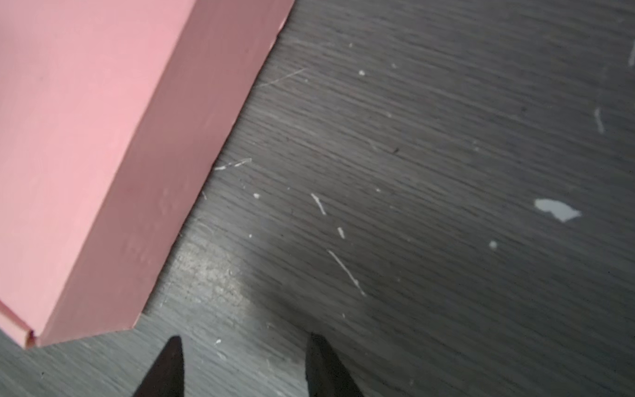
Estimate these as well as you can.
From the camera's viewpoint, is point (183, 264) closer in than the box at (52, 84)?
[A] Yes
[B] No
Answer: B
